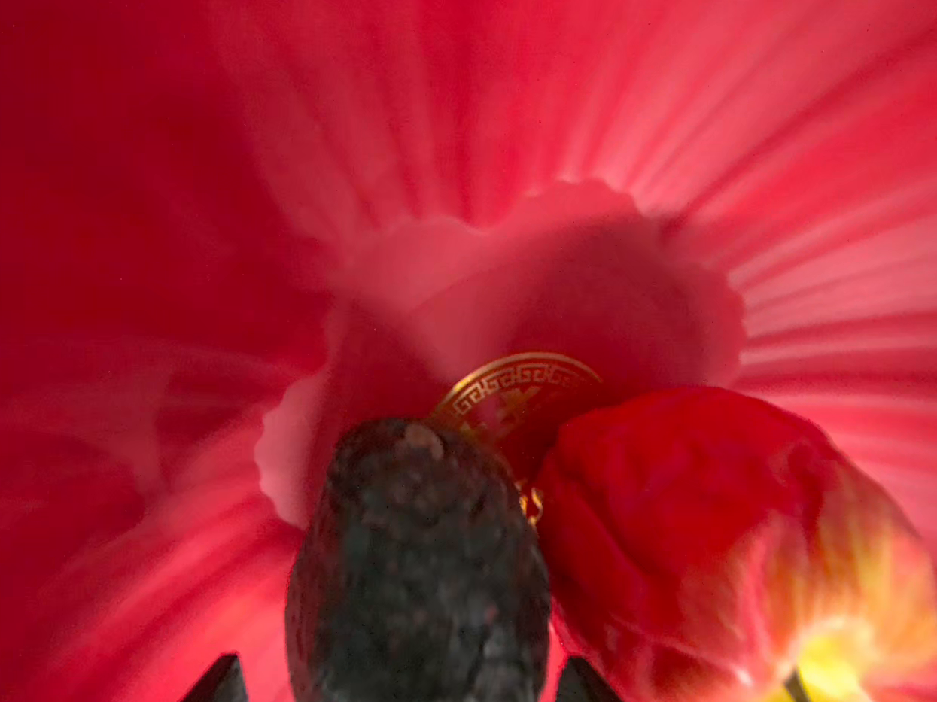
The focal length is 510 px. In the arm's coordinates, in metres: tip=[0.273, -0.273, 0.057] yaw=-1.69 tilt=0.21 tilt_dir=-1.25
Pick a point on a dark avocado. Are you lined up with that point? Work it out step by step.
Dark avocado: at (415, 612)
Spot straight below the gripper: (401, 671)
Error right in the picture ~ 0.002 m
Error up in the picture ~ 0.014 m
Picture right, in the arm's axes = (cos(yaw), sin(yaw)) = (cos(-1.69), sin(-1.69)) = (-0.119, -0.993)
Picture up, in the arm's axes = (-sin(yaw), cos(yaw)) = (0.993, -0.119)
Move = error right * picture right + error up * picture up = 0.002 * (-0.119, -0.993) + 0.014 * (0.993, -0.119) = (0.014, -0.004) m
New position = tip + move = (0.273, -0.273) + (0.014, -0.004) = (0.287, -0.277) m
Distance to move = sqrt(0.014**2 + (-0.004)**2) = 0.015 m
Lined up (within 0.02 m)? 0.015 < 0.02, so yes
